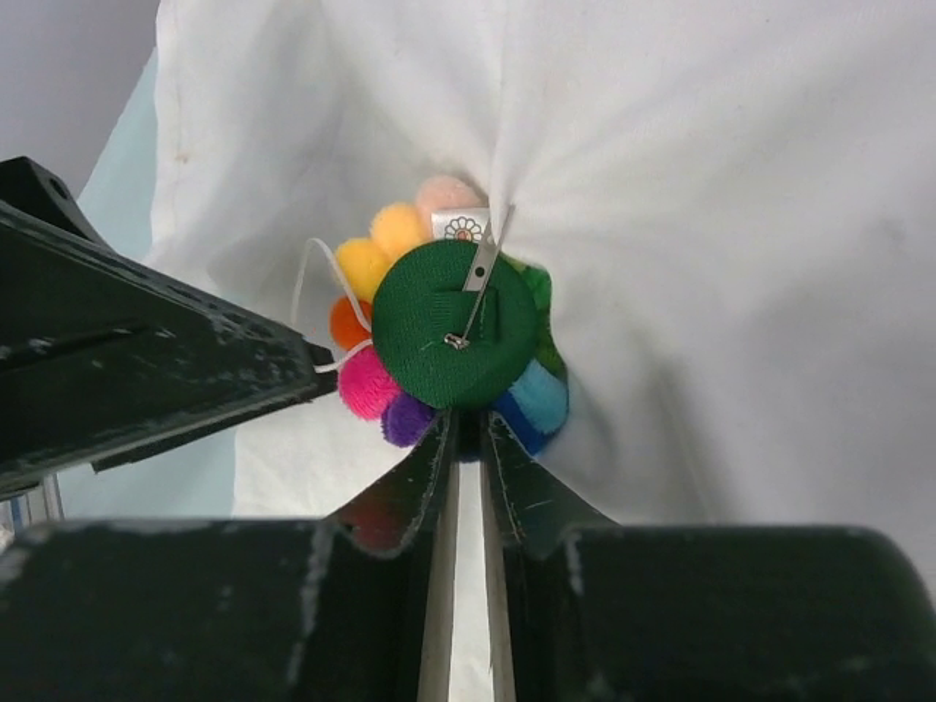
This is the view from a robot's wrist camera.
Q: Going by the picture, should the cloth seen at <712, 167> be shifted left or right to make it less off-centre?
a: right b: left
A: b: left
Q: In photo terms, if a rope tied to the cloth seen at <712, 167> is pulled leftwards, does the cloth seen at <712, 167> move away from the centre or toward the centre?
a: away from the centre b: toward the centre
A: b: toward the centre
